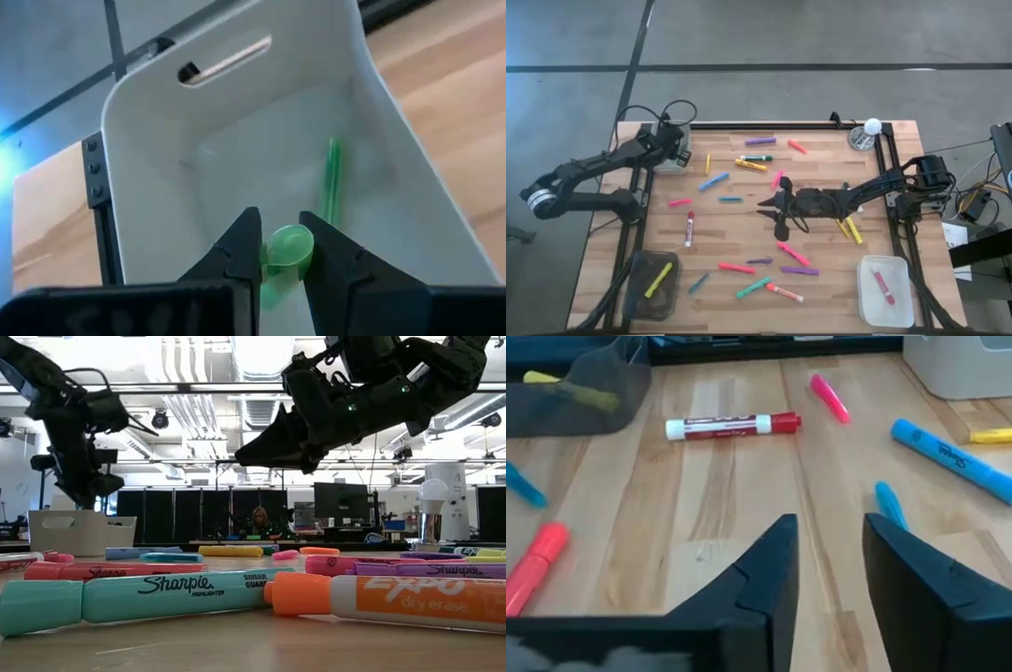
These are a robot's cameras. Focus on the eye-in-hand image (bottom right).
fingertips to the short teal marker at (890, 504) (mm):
181
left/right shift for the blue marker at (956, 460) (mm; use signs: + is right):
115
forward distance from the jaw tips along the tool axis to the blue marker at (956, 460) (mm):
199
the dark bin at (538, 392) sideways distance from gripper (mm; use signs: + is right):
-232
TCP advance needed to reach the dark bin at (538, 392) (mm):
235
